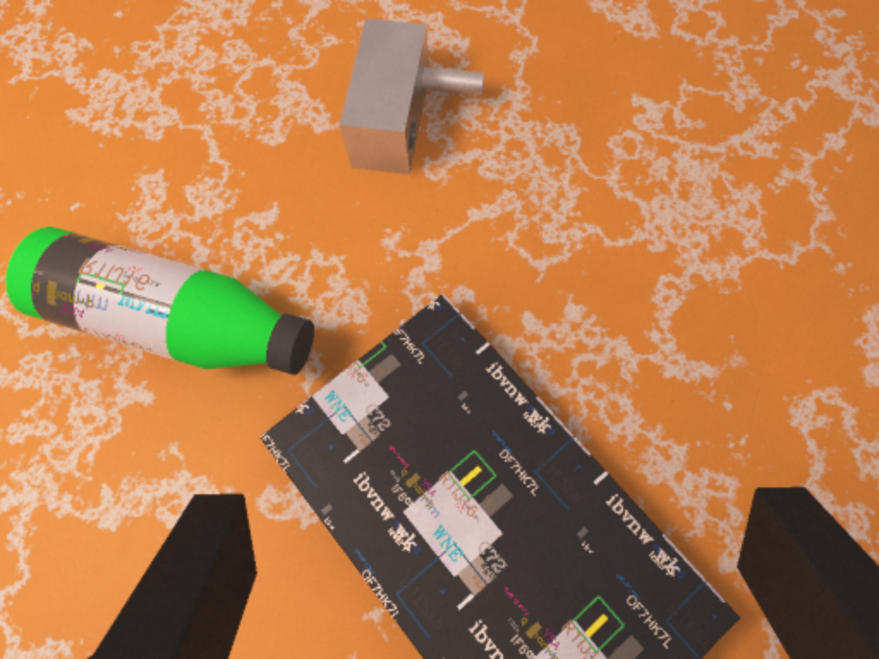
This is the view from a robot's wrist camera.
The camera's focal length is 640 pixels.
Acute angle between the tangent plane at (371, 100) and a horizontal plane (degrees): 0
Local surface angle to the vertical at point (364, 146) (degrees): 0
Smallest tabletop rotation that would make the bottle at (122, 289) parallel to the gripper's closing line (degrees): 18
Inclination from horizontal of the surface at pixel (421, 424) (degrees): 0
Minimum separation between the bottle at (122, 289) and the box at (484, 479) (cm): 1.4
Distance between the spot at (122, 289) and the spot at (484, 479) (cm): 20.4
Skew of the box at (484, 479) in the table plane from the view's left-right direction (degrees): 50
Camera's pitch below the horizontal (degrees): 71
